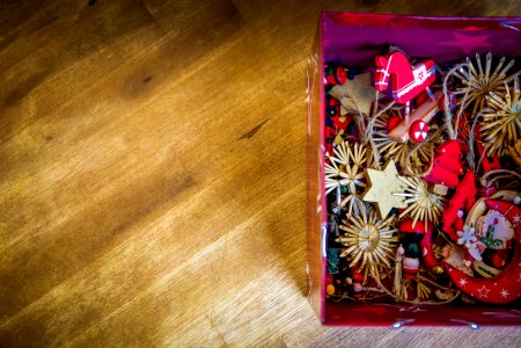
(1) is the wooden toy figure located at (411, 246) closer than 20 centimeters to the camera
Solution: No.
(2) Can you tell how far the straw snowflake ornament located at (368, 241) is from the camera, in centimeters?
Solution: About 47.1 centimeters.
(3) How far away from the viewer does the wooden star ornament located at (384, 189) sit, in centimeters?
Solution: About 46.2 centimeters.
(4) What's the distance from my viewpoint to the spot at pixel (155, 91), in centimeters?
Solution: About 53.5 centimeters.
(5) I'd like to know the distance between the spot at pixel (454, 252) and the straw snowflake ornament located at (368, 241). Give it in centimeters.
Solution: About 6.0 centimeters.
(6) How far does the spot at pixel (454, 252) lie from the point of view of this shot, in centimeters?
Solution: About 47.1 centimeters.
